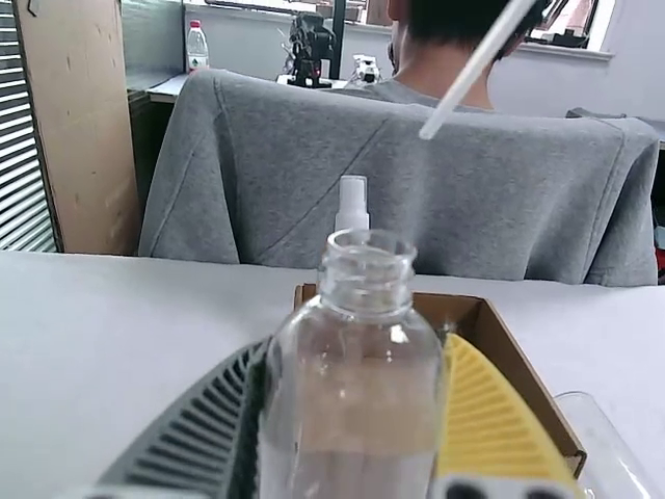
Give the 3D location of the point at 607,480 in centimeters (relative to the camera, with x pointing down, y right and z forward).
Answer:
(16.5, 19.7, 33.8)

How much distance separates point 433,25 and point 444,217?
0.839 feet

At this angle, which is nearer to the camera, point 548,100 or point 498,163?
point 498,163

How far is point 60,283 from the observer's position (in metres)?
0.507

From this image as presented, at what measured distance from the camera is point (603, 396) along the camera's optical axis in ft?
1.382

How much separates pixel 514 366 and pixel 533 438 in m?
0.305

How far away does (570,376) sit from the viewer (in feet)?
1.465

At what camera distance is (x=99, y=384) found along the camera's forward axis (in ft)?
1.221

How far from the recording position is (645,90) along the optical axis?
2.734 m

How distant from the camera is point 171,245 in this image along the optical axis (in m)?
0.601

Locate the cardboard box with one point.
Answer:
(517, 379)

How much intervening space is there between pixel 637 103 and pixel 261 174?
2.986 m

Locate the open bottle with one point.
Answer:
(360, 353)

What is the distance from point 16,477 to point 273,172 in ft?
1.218

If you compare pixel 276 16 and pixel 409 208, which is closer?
pixel 409 208

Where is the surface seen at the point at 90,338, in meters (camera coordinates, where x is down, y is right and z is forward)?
(0.077, -0.218, 0.423)

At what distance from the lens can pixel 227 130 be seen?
53.2cm

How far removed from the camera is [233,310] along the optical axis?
0.479 m
